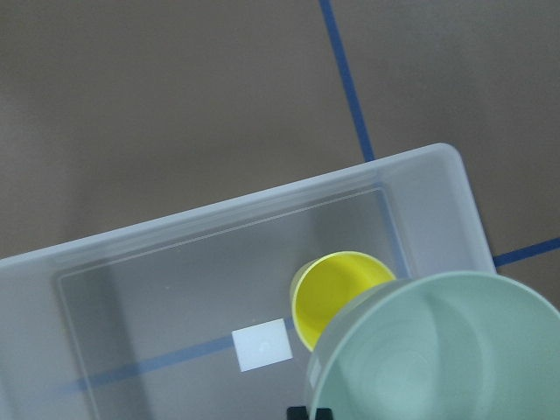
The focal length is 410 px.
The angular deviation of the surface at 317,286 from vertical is 88°.
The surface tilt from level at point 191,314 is 0°.
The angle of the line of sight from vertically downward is 9°.
